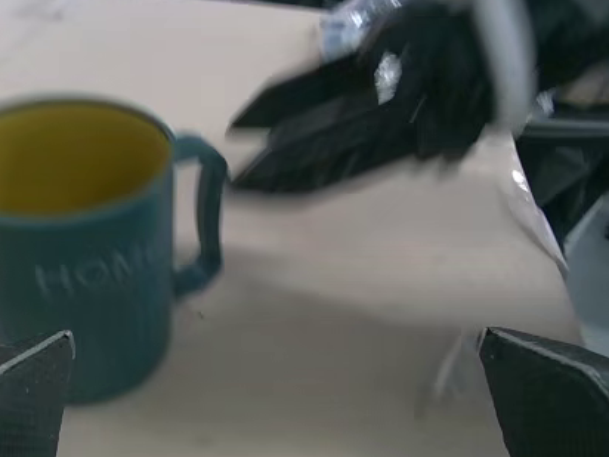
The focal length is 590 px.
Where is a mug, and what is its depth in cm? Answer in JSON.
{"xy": [92, 249], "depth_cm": 18.5}
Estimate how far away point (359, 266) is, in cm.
29.0
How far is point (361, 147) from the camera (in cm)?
21.1
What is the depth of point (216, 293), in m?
0.270
